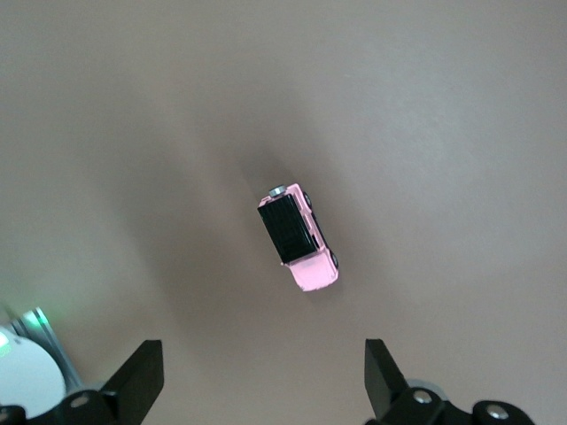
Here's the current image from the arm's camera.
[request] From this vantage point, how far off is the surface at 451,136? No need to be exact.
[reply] I'd estimate 37 cm.
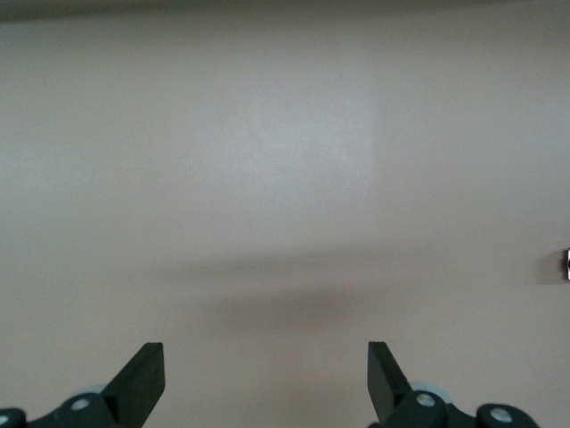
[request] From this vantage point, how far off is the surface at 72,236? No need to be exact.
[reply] I'd estimate 57 cm.
